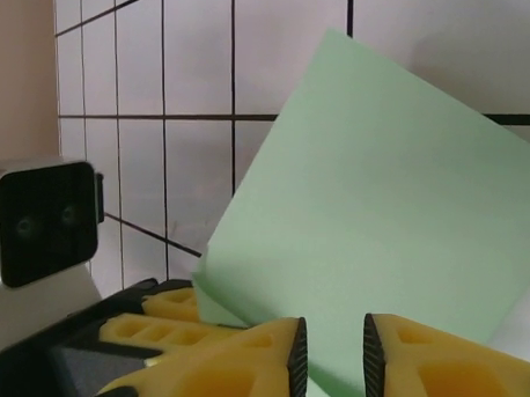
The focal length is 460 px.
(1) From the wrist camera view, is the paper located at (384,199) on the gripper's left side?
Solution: no
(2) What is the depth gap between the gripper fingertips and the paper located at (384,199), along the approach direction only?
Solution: About 57 mm along the axis.
